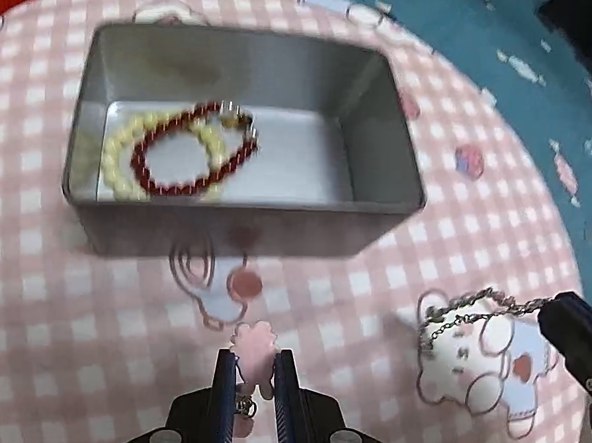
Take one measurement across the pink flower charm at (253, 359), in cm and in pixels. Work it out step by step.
Real span ≈ 2.2 cm
Opposite edges: (251, 394), (256, 323)
Span in the image = √((256 - 251)² + (394 - 323)²) = 71 px
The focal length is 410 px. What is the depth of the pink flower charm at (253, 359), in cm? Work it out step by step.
Depth = focal length · real span / span in the image = 410 · 2.2 / 71 = 12.7 cm
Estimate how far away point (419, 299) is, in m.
0.223
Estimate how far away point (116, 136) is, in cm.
20.4
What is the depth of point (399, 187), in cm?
17.8
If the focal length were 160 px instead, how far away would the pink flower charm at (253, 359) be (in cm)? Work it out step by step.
Depth = focal length · real span / span in the image = 160 · 2.2 / 71 = 5.0 cm
